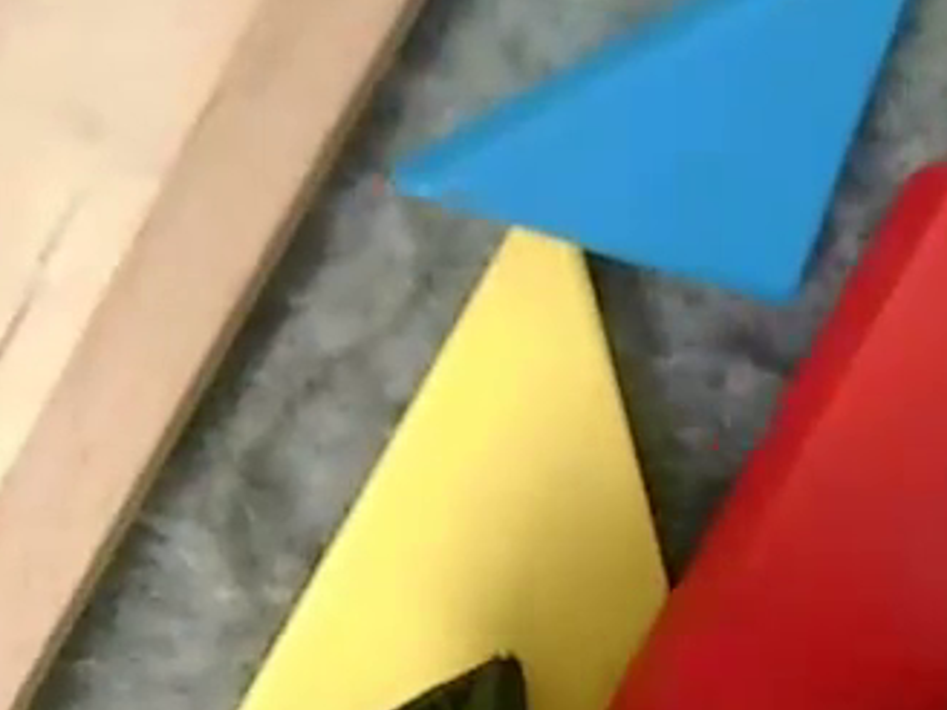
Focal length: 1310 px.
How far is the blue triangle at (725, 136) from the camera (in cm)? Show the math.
Actual span ≈ 2.3 cm
Endpoints: (659, 18), (802, 272)
Span in the image = √((802 - 659)² + (272 - 18)²) = 291 px
Depth = focal length × actual span / span in the image = 1310 × 2.3 / 291 = 10.4 cm
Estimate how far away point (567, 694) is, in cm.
12.4
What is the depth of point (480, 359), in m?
0.113
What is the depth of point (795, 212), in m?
0.106
